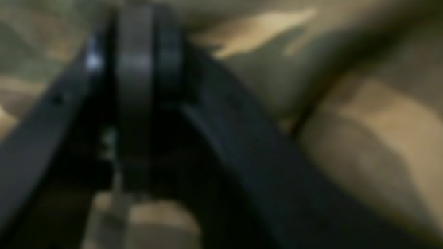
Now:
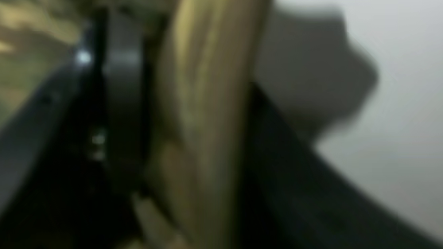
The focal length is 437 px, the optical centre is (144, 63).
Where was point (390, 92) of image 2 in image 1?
out of view
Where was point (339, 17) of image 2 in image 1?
out of view
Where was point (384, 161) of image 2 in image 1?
out of view
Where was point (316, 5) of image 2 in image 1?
out of view
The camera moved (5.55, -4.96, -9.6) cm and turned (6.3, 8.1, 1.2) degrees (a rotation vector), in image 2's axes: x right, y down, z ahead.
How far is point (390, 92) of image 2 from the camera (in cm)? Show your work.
Match in image 1: out of view, so can't triangulate
Depth by eye ≈ 15.2 cm
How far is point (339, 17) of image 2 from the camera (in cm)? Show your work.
Match in image 1: out of view, so can't triangulate
Depth by eye ≈ 16.3 cm
